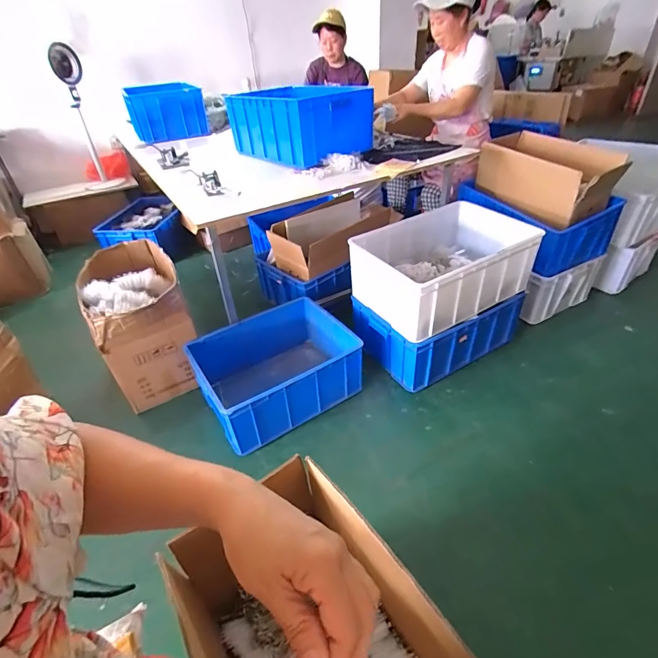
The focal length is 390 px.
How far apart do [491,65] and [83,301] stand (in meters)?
1.858

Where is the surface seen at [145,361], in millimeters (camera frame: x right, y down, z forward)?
(-649, 115, 1370)

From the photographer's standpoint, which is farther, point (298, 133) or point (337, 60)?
point (337, 60)

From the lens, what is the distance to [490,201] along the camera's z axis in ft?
5.562

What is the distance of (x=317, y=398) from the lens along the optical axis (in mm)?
1366

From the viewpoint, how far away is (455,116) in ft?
5.853

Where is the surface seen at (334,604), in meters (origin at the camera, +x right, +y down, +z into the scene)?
(0.003, 0.163, 0.229)

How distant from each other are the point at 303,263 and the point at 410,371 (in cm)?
69.4

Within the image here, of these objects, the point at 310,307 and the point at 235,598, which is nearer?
the point at 235,598

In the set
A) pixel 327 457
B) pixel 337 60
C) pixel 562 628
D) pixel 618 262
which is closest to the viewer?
pixel 562 628

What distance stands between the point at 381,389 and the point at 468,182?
3.631 feet

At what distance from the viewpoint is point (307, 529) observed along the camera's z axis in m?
0.256

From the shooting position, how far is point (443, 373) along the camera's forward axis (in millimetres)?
1504

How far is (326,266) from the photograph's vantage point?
1.713 m

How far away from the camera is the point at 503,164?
1.657m

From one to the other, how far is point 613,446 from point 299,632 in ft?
4.759

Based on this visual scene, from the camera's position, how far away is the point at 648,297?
1.755 metres

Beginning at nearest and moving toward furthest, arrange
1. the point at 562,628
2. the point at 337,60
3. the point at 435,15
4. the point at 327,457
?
the point at 562,628 < the point at 327,457 < the point at 435,15 < the point at 337,60

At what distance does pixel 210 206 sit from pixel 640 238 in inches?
72.57

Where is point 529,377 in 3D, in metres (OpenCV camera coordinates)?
(0.771, 0.188, 1.491)

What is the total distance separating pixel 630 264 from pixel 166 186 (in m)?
2.036

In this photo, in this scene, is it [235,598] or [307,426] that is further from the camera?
[307,426]

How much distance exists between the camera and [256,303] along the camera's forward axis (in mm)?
2174
